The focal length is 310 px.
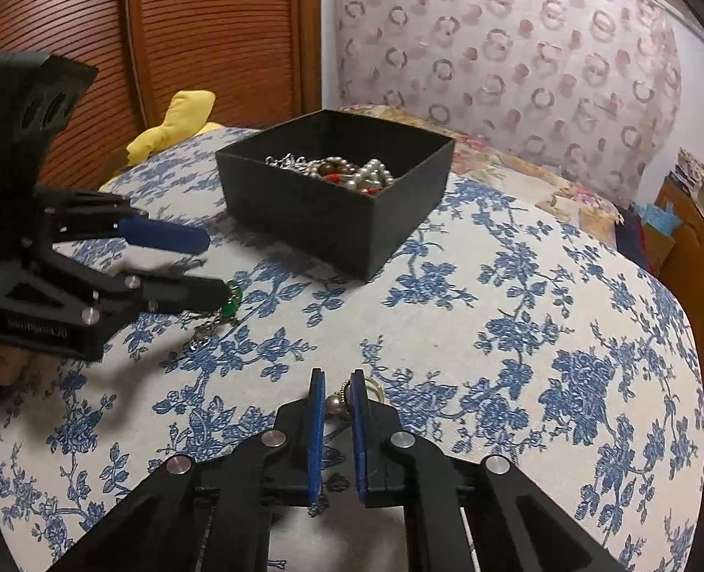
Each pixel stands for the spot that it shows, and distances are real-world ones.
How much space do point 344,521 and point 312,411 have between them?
51 millimetres

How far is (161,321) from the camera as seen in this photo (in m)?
0.153

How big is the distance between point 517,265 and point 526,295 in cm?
2.9

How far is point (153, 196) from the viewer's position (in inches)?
10.22

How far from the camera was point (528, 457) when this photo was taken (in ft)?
0.348

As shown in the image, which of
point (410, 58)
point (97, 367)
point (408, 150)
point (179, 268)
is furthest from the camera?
point (410, 58)

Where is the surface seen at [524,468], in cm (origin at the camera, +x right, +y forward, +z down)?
(7.8, 10.3, 7.9)

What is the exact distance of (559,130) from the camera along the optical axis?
138.0 cm

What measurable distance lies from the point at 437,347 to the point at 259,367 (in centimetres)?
8.8

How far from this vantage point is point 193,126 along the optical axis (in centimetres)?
55.7

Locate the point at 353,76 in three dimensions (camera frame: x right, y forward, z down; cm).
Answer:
(3.1, 184.5, -151.9)

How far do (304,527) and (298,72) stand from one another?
4.740 feet

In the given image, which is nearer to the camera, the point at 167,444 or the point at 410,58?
the point at 167,444

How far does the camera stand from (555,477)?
0.097 m

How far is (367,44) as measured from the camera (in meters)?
1.630

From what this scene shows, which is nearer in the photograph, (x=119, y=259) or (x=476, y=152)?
(x=119, y=259)

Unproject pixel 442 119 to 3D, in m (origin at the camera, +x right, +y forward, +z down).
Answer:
(0.611, 1.766, -1.113)

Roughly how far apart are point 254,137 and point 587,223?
105.8 cm

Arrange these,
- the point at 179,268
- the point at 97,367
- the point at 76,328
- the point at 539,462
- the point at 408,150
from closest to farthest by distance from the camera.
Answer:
the point at 76,328 → the point at 539,462 → the point at 97,367 → the point at 179,268 → the point at 408,150

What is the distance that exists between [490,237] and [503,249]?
1.4cm

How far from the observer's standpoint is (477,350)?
5.78 inches

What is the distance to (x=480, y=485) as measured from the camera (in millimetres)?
61

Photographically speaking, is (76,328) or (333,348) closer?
(76,328)
